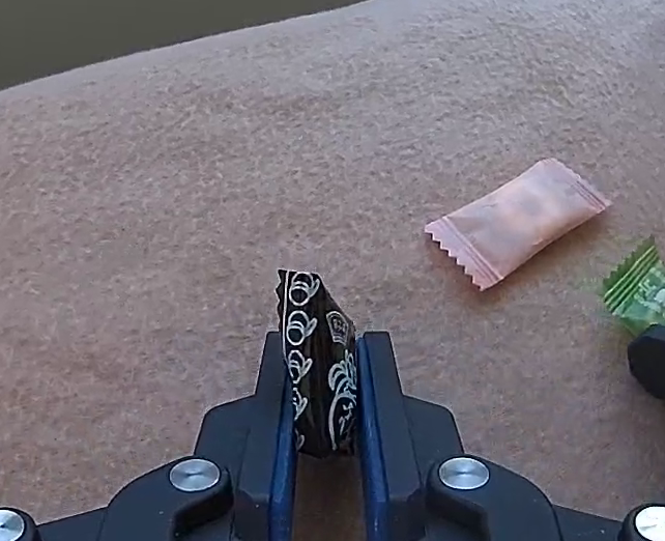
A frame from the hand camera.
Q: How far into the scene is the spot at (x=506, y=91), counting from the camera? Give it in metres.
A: Approx. 0.181 m
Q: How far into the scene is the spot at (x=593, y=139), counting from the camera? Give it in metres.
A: Approx. 0.172 m
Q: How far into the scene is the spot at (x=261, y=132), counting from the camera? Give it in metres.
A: Approx. 0.165 m
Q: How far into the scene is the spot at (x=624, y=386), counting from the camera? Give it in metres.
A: Approx. 0.134 m
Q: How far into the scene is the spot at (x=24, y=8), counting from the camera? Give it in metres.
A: Approx. 0.498 m
